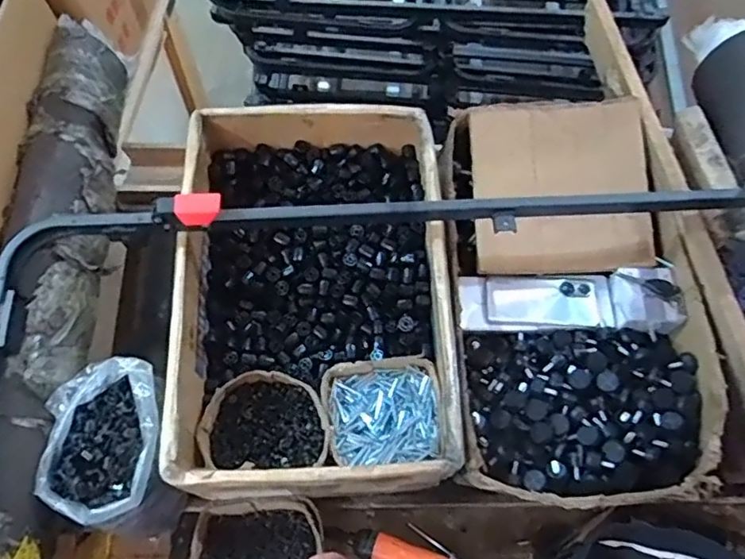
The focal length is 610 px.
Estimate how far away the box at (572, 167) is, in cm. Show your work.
Opposite edges: (472, 185), (648, 185)
Real size ~ 26.2 cm
Size in the image = 648 - 472 = 176 px
Depth = focal length * real size / size in the image = 610 * 26.2 / 176 = 90.8 cm
